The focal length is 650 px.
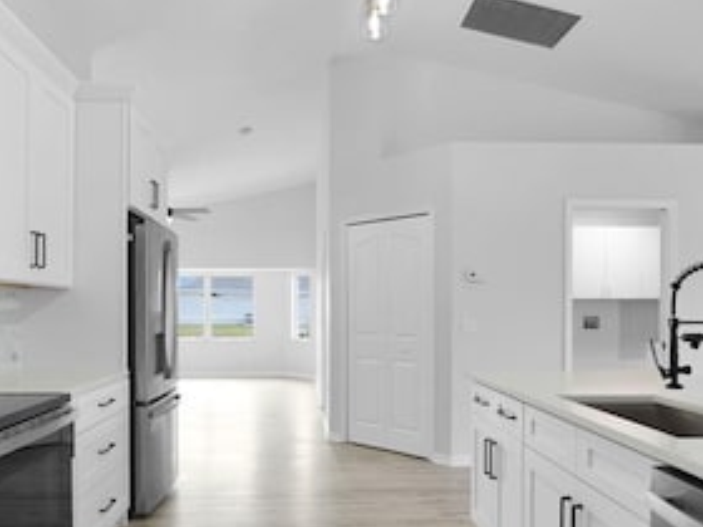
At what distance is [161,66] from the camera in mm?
5171

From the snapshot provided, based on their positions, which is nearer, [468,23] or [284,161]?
[468,23]

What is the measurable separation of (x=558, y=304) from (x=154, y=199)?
3.32 metres

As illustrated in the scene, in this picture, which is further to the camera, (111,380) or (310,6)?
(310,6)

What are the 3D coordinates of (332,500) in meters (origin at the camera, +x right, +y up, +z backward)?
(-0.13, -1.53, -4.04)

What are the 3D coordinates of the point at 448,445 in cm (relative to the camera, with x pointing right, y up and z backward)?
(77, -149, -521)

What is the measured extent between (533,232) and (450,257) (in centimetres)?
73

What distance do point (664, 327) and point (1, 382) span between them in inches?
205

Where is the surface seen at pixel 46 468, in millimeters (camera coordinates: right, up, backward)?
(-1054, -709, -2132)

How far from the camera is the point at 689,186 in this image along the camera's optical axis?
226 inches

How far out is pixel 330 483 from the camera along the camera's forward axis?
4.48 m

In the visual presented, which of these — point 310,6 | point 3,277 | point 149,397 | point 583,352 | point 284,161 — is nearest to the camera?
point 3,277

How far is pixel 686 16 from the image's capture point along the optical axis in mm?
4733

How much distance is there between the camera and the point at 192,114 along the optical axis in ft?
21.5

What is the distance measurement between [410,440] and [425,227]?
1814 mm

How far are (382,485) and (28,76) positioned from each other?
328cm

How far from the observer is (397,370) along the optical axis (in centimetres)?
567

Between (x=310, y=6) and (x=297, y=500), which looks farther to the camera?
(x=310, y=6)

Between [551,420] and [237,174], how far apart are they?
326 inches

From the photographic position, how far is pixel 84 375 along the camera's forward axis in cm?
308

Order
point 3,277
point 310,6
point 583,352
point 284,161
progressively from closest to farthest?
point 3,277 < point 310,6 < point 583,352 < point 284,161

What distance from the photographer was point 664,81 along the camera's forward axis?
582 cm

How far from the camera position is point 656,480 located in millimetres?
1438
